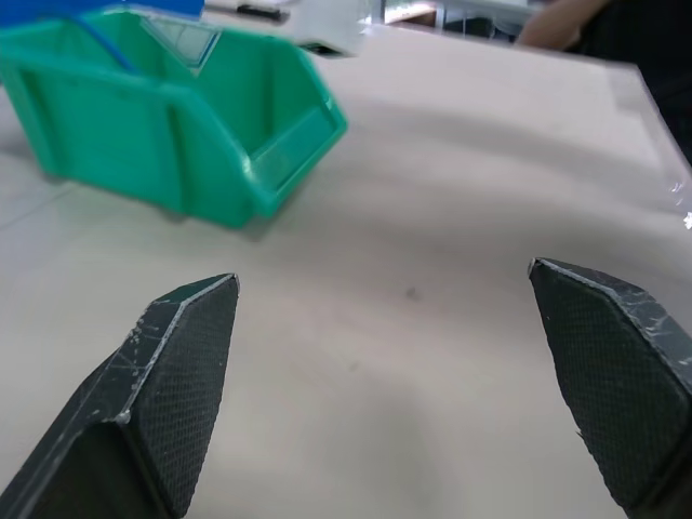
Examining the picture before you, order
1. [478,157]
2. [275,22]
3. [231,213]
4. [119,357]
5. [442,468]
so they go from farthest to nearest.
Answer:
[275,22]
[478,157]
[231,213]
[442,468]
[119,357]

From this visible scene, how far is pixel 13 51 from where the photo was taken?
0.702 feet

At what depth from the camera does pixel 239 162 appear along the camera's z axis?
0.203 meters

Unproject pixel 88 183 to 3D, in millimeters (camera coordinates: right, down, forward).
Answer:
(-155, -47, 253)

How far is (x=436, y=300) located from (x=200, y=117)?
13.6 cm

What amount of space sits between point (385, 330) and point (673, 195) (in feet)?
0.820

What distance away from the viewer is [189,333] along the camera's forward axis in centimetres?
7.2

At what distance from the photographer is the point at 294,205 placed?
248 mm

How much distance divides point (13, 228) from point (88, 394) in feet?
0.700

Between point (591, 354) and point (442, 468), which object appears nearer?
point (591, 354)

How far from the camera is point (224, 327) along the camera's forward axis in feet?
0.296

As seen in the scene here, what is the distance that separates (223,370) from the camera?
0.089 metres

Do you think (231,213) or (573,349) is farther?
(231,213)

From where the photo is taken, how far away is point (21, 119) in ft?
0.798

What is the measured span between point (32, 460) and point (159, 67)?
1.012 ft

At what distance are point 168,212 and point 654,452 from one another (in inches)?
9.15

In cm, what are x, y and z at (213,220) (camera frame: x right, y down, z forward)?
(-7.2, -2.3, 23.2)

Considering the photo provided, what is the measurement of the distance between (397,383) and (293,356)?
0.041m

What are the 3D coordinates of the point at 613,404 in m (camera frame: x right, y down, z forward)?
(0.044, 0.024, 0.070)

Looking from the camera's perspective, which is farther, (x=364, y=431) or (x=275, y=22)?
(x=275, y=22)

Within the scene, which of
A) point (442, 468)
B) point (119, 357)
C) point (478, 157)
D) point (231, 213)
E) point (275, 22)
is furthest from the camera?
point (275, 22)

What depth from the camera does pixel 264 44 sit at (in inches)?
10.50

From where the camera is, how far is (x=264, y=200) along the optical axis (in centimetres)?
20.6
